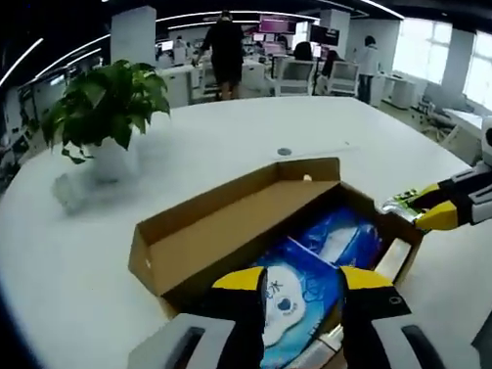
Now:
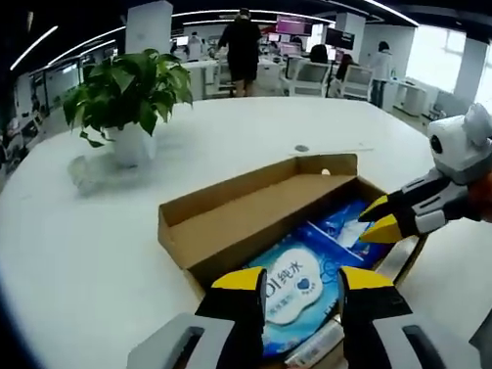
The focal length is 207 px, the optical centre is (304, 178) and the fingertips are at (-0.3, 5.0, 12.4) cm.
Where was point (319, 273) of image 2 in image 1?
[301, 292]
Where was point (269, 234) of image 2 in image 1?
[245, 253]
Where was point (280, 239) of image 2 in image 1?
[258, 257]
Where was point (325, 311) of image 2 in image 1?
[309, 332]
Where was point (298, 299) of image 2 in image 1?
[280, 321]
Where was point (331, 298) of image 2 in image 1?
[314, 318]
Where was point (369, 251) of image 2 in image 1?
[356, 263]
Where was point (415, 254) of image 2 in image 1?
[410, 258]
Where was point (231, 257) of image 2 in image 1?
[206, 279]
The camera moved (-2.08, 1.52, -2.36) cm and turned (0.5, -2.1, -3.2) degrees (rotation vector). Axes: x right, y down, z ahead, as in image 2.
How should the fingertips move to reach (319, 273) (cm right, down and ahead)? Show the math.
Same point in image 1: (301, 292)
Lens distortion: too large to triangulate
Depth ≈ 23.5 cm
Right of the camera ≈ 1.9 cm
Down from the camera ≈ 11.6 cm
Offset = (right, down, depth) - fingertips = (1.9, 11.6, 23.5) - (-0.3, 5.0, 12.4) = (2.2, 6.6, 11.1) cm
Between the fingers? no
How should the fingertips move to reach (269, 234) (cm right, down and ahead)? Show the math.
Same point in image 1: (245, 253)
Lens distortion: too large to triangulate
Depth ≈ 23.8 cm
Right of the camera ≈ -4.1 cm
Down from the camera ≈ 6.6 cm
Offset = (right, down, depth) - fingertips = (-4.1, 6.6, 23.8) - (-0.3, 5.0, 12.4) = (-3.8, 1.6, 11.4) cm
Between the fingers? no
